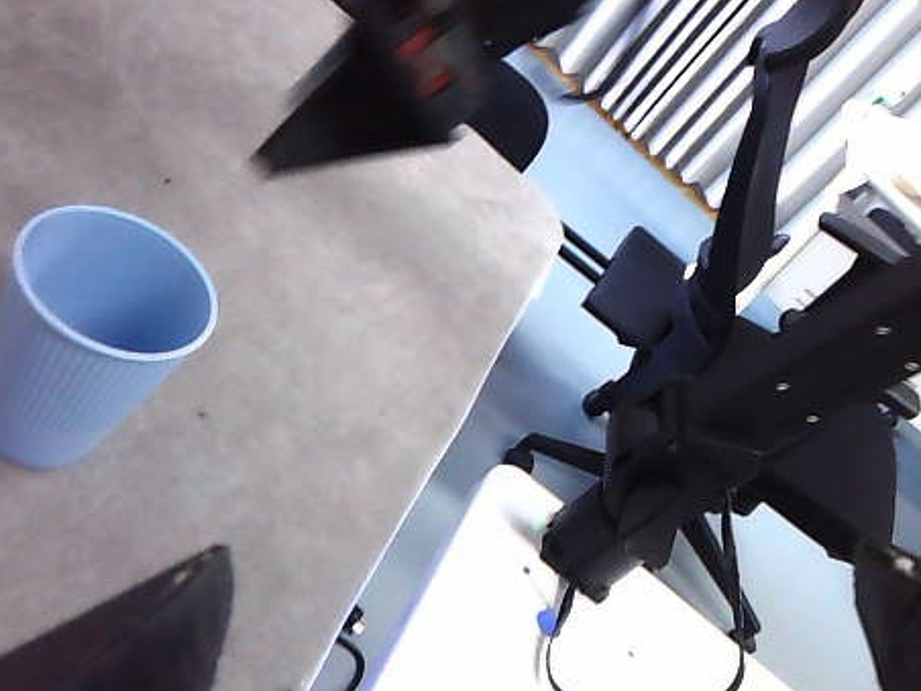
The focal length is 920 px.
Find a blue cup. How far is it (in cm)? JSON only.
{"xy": [106, 302], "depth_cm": 43.8}
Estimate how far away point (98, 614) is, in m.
0.107
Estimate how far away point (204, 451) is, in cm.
50.2
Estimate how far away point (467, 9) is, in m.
0.389
